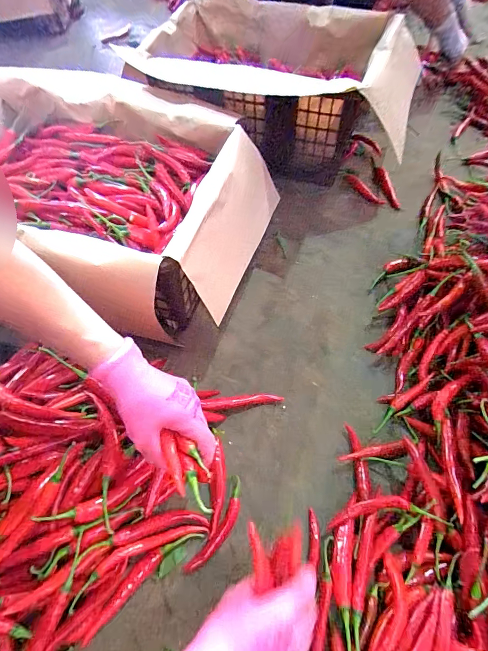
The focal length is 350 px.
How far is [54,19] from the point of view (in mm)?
1261

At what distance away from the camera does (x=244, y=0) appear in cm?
77.4

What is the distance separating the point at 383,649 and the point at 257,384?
1.096 feet

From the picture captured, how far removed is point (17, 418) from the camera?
1.500ft

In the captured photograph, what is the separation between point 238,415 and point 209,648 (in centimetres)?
26.8

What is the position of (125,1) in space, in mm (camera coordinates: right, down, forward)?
(-481, -1321, 1430)

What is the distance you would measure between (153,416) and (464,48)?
1.198 m

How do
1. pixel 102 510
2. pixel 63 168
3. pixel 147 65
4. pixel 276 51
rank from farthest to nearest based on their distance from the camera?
pixel 276 51 → pixel 147 65 → pixel 63 168 → pixel 102 510

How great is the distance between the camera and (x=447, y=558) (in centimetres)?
41.7

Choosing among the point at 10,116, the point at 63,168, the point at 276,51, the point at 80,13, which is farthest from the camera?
the point at 80,13

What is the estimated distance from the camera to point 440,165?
77.9 cm

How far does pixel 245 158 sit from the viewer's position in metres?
0.531

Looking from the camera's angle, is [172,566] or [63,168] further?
[63,168]

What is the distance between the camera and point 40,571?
0.410m

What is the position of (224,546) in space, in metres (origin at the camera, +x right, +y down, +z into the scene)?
(-0.025, 0.281, 0.446)

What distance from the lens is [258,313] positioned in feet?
2.075

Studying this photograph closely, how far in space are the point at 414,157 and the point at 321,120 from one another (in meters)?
0.306

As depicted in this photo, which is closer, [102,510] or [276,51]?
[102,510]

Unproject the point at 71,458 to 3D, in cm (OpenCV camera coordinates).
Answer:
(-22.6, 17.5, 45.9)

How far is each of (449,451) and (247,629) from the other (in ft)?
1.052

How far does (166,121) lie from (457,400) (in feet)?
2.054

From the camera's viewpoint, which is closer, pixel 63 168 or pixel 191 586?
pixel 191 586

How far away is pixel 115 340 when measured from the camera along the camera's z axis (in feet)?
1.223
